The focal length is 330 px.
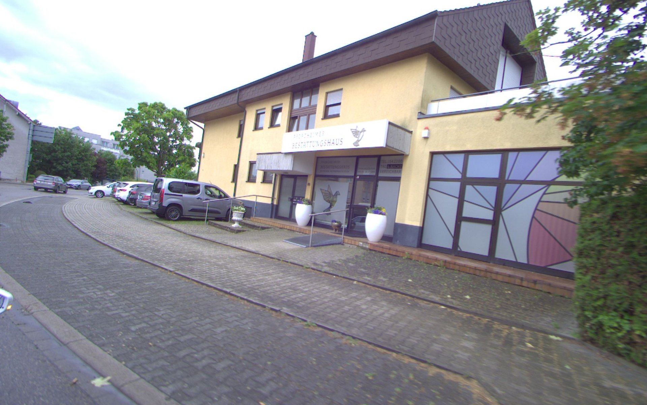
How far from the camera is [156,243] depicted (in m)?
8.79

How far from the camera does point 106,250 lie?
7.50 m

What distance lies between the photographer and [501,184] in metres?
8.72

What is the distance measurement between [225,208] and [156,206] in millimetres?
2994

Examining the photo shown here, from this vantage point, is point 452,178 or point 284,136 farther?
point 284,136

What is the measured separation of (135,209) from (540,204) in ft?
65.5

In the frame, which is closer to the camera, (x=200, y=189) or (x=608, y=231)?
(x=608, y=231)

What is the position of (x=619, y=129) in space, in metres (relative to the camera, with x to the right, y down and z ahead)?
(2.51, -0.67, 2.83)

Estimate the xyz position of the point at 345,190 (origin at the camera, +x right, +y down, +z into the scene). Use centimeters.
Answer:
(80, -80, 1290)

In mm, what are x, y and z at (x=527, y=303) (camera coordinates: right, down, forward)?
(3634, 1574, 5953)

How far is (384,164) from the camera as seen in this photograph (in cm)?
1161

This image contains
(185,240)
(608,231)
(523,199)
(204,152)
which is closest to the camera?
(608,231)

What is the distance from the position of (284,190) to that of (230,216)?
2.97m

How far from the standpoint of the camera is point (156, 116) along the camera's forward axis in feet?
112

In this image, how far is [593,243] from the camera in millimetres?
4259

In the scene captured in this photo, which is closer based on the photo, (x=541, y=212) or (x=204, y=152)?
(x=541, y=212)

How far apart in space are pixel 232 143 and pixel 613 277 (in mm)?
21173

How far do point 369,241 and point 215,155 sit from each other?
56.2 feet

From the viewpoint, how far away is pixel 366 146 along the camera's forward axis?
10227 millimetres

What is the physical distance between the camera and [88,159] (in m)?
56.5

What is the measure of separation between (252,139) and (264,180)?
273 centimetres

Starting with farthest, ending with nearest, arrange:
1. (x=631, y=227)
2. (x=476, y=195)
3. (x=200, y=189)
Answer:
1. (x=200, y=189)
2. (x=476, y=195)
3. (x=631, y=227)

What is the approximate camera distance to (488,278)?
7.37 metres
